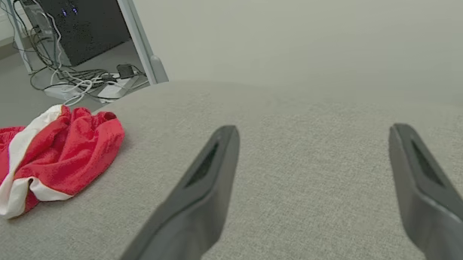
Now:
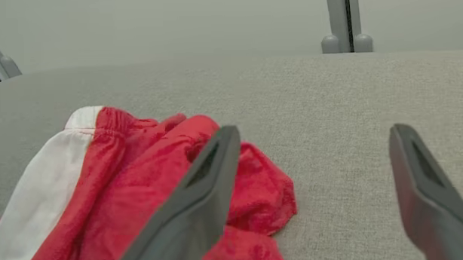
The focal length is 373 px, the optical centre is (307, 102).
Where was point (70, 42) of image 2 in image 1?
[212, 51]
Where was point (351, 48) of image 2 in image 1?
out of view
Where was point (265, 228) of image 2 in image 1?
out of view
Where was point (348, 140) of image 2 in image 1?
out of view
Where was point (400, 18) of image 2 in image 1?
out of view
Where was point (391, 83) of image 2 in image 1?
out of view
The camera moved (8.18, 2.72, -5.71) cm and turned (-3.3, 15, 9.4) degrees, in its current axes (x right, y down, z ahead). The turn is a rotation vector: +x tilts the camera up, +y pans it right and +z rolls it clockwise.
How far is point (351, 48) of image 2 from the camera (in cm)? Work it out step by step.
Match in image 1: out of view, so can't triangulate
Depth ≈ 85.7 cm
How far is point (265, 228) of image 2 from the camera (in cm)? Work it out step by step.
Match in image 1: out of view, so can't triangulate
Depth ≈ 24.3 cm
